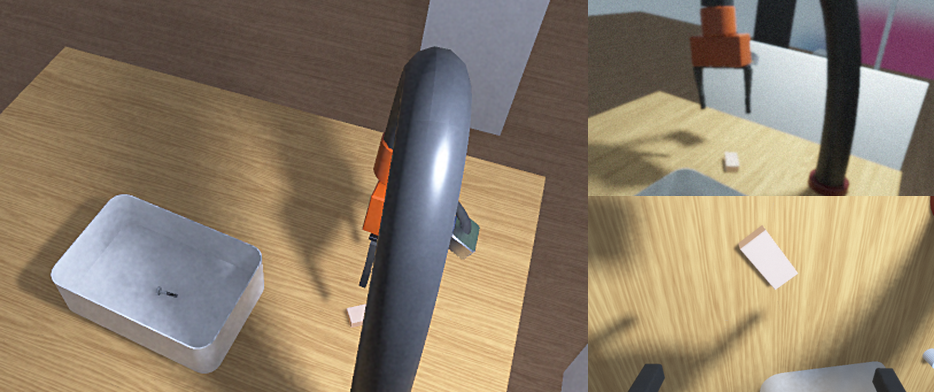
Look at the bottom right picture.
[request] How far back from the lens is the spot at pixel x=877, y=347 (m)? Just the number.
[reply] 0.343
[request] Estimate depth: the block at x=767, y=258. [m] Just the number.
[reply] 0.216
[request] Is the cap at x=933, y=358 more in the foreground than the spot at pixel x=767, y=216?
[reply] no
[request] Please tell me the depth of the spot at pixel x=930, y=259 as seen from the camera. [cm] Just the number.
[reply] 27.5
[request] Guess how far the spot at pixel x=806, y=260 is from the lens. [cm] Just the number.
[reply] 24.5
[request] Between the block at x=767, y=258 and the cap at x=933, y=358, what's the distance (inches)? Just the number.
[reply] 12.4
